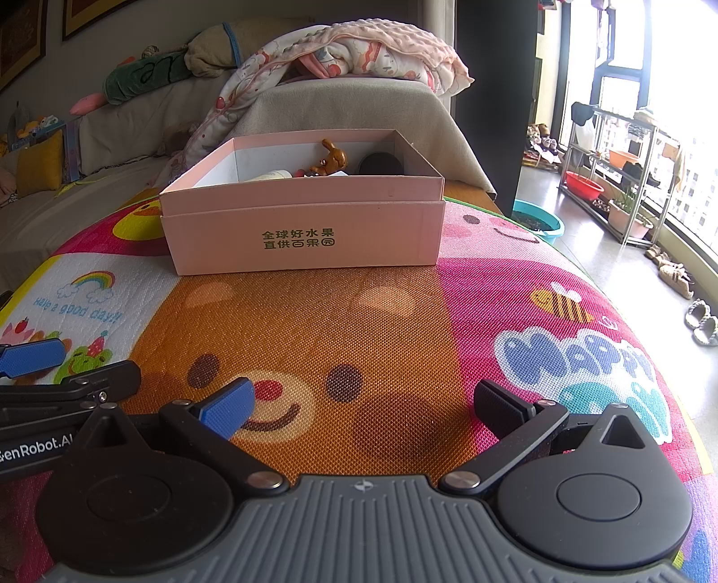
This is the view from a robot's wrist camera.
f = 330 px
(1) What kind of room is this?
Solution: It looks like a living room with a sofa, next to a bright windowed area.
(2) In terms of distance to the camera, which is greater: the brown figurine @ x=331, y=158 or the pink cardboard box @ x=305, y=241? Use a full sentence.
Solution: Comparing how far the brown figurine @ x=331, y=158 and the pink cardboard box @ x=305, y=241 are from the camera, the farther is the brown figurine.
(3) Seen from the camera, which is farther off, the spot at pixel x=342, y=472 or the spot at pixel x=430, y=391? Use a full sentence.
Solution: In terms of distance to the camera, between the spot at pixel x=342, y=472 and the spot at pixel x=430, y=391 the larger belongs to the spot at pixel x=430, y=391.
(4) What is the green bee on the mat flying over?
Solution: The bee printed on the mat is yellow and brown, not green, and it is above some cloud-shaped lettering.
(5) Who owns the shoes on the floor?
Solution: Can't tell from the photo.
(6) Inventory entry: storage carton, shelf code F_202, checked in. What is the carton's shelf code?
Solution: F_202
